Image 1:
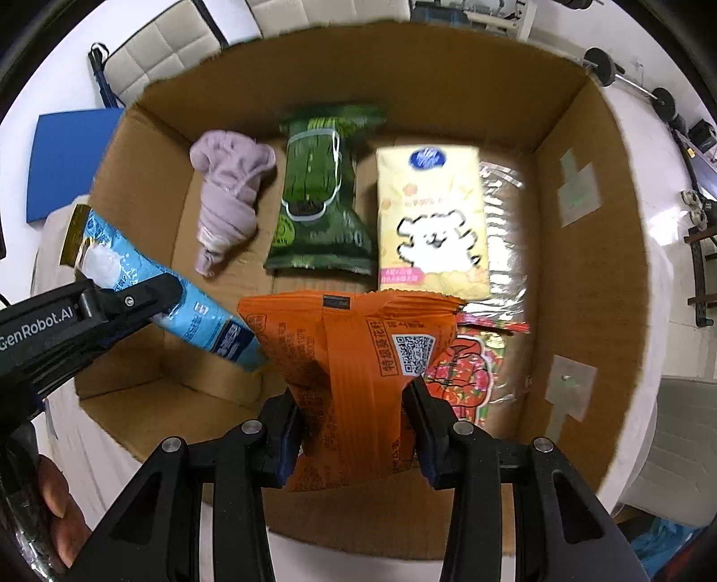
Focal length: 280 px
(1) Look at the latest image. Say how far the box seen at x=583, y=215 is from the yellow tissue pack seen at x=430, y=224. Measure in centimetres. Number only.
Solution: 9.5
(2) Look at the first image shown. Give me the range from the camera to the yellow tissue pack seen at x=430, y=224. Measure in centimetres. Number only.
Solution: 13.1
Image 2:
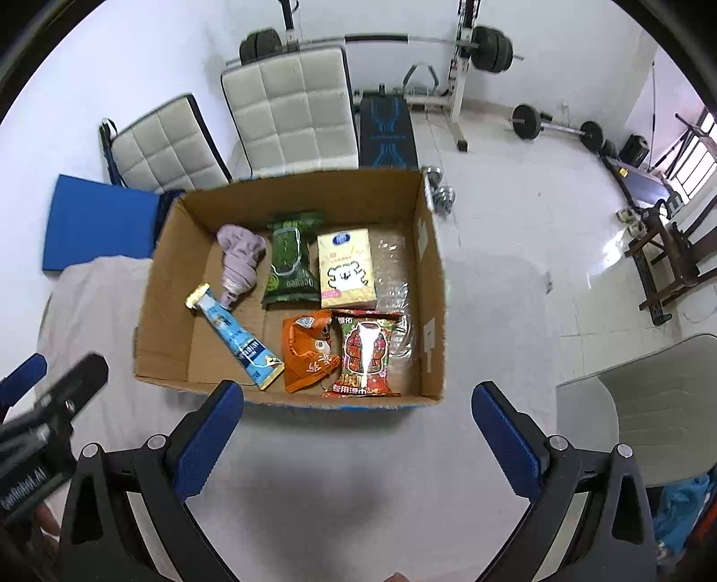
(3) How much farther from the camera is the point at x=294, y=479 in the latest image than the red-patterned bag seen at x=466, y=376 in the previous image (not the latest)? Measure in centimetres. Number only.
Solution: 13.1
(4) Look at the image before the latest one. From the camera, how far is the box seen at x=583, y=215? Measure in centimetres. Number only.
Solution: 11.3
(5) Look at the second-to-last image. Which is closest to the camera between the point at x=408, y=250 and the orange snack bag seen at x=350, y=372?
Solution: orange snack bag seen at x=350, y=372
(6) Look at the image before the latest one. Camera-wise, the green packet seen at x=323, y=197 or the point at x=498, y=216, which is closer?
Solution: green packet seen at x=323, y=197
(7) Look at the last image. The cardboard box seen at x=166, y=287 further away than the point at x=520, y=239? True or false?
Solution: False
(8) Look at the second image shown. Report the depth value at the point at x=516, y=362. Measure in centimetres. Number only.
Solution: 30.8
